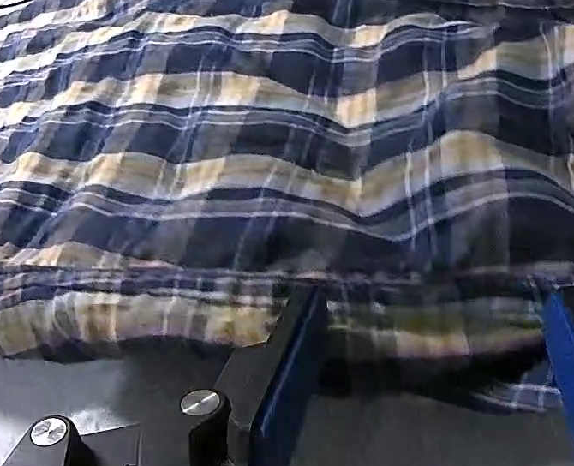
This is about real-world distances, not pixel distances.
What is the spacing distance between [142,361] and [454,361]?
105 millimetres

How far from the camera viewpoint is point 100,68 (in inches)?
9.10

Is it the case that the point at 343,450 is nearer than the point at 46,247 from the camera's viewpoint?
Yes

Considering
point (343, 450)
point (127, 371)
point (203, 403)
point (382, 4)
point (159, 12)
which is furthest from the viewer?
point (159, 12)

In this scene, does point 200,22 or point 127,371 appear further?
point 200,22

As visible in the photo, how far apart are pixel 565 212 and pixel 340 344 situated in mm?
65

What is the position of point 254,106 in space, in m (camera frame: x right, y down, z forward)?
(-0.013, -0.045, 0.187)

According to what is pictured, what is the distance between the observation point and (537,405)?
0.371 feet

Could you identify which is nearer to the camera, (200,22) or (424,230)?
(424,230)

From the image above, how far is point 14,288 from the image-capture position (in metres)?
0.17

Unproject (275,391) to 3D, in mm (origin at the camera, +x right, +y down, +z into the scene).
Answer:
(-3, 26, 86)

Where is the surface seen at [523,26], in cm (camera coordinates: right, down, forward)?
(7.9, -7.1, 15.8)

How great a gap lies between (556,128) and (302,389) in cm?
10.3

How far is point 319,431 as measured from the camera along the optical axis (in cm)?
14.1

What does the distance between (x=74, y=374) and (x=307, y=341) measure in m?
0.11

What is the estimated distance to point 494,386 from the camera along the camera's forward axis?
118 millimetres

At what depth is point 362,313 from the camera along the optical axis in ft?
0.39

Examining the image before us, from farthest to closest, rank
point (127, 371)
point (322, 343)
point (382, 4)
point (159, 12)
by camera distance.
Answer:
point (159, 12)
point (382, 4)
point (127, 371)
point (322, 343)

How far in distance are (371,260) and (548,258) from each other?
0.04 metres

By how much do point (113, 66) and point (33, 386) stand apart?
5.54 inches

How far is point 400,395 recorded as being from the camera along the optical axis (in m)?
0.14

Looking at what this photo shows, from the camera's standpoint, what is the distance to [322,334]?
11.2 cm

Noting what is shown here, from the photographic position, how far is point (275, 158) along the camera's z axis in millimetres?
164
